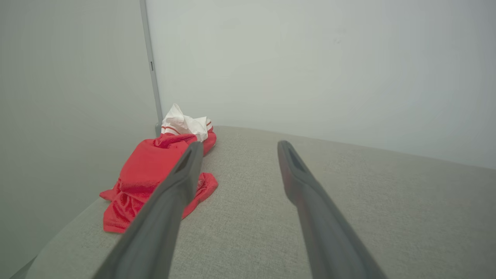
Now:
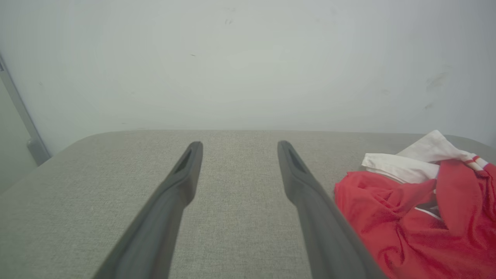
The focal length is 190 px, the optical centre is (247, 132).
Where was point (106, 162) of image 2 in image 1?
[230, 146]
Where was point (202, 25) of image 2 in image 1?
[311, 43]
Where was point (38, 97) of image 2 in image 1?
[171, 92]
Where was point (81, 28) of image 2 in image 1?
[213, 42]
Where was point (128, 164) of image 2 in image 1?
[246, 150]
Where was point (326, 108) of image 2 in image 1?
[430, 133]
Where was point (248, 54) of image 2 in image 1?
[351, 71]
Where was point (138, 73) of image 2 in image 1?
[248, 80]
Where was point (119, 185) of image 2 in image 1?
[245, 163]
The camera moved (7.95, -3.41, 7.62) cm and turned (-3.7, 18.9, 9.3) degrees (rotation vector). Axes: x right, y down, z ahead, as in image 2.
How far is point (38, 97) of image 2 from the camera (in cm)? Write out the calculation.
In image 1: (171, 92)
Lens distortion: too large to triangulate
Depth ≈ 59.7 cm
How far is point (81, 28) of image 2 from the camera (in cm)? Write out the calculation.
In image 1: (213, 42)
Lens distortion: too large to triangulate
Depth ≈ 51.6 cm
